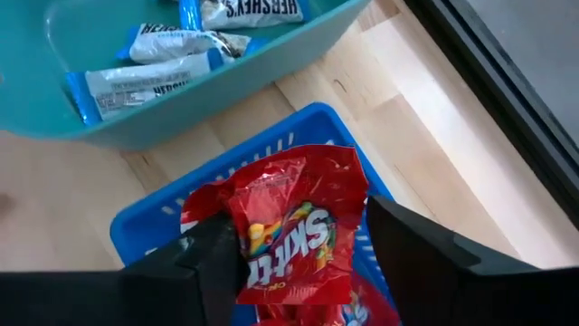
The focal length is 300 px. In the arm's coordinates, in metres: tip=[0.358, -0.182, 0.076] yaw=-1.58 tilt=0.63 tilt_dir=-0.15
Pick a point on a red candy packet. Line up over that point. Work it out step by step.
Red candy packet: at (294, 227)
Going straight down, the gripper lands at: (317, 212)
Offset right in the image ≈ -0.009 m
Offset up in the image ≈ -0.006 m
Image right, in the arm's axes = (cos(yaw), sin(yaw)) = (cos(-1.58), sin(-1.58)) = (-0.009, -1.000)
Image up, in the arm's axes = (-sin(yaw), cos(yaw)) = (1.000, -0.009)
Move = offset right × image right + offset up × image up = -0.009 × (-0.009, -1.000) + (-0.006) × (1.000, -0.009) = (-0.006, 0.009) m
Target = tip + move = (0.358, -0.182) + (-0.006, 0.009) = (0.352, -0.173) m
Length of the move = √((-0.006)² + 0.009²) = 0.011 m
Lined up to begin with (within 0.02 m)? 0.011 < 0.02, so yes
